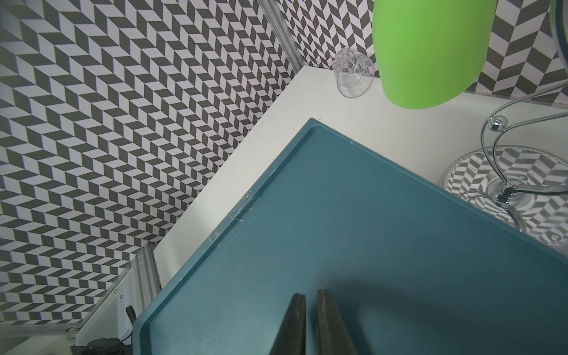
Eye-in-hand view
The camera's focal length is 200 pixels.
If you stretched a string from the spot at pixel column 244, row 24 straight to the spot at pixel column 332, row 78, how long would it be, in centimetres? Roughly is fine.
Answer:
31 cm
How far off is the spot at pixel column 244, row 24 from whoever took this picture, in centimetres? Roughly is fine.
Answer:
60 cm
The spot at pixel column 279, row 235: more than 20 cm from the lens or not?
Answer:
no
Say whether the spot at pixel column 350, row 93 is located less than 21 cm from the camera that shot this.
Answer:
no
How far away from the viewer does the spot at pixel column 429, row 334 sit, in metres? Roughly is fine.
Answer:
0.09 m
